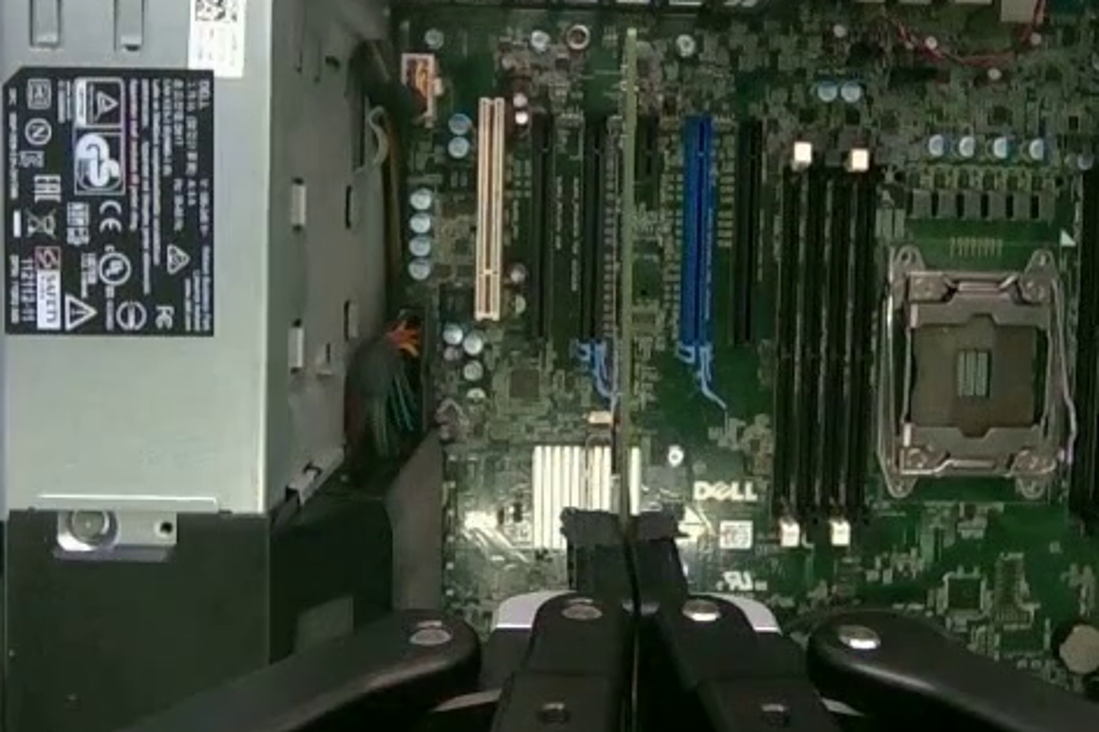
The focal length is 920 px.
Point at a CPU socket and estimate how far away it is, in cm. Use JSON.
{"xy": [974, 407], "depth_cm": 37.1}
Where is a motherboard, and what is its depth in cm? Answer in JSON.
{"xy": [809, 280], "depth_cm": 36.8}
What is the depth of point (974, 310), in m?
0.365
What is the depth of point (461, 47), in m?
0.364
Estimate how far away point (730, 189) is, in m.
0.368
